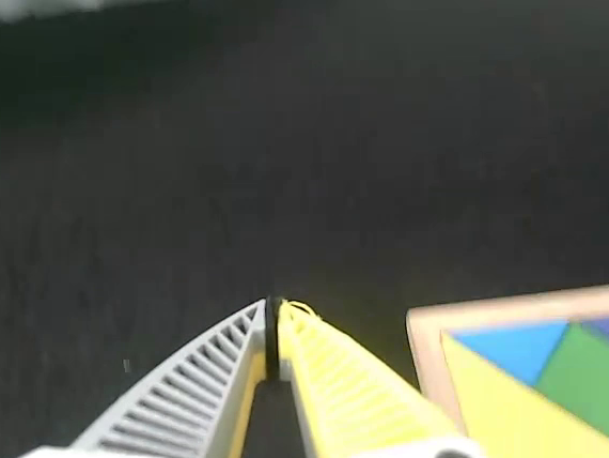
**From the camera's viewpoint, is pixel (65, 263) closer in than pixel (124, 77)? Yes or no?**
Yes.

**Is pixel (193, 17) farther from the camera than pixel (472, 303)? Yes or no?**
Yes.

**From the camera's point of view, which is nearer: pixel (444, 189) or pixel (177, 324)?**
Pixel (177, 324).

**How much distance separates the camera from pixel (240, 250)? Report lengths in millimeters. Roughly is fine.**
221 millimeters.

